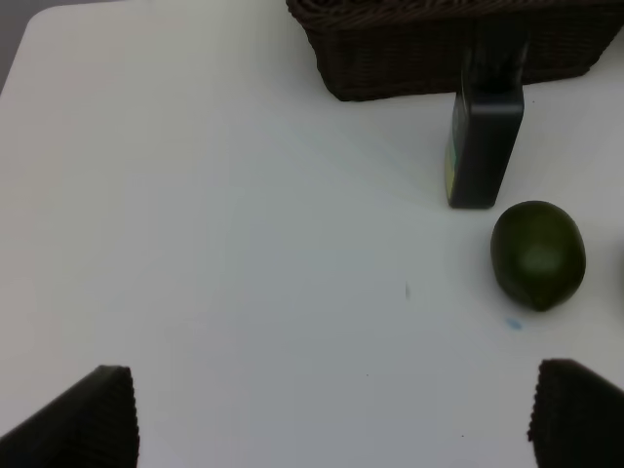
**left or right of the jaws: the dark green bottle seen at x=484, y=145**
right

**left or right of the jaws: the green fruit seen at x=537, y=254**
right

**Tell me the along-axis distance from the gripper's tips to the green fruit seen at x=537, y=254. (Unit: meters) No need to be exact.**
0.23

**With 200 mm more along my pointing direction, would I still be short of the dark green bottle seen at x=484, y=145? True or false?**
true

